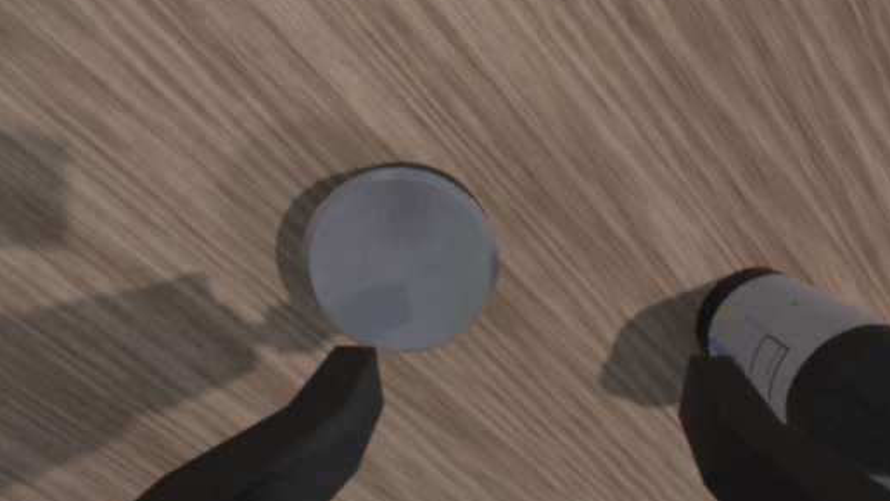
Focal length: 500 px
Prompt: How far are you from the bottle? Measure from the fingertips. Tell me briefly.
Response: Straight-line range from the fingertips to the bottle: 147mm.

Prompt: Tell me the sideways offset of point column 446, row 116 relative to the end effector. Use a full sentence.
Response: Seen from the wrist camera, point column 446, row 116 is offset from the fingertips by 41mm to the left.

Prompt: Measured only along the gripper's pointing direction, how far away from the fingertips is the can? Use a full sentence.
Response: The along-axis distance from the fingertips to the can works out to 104mm.

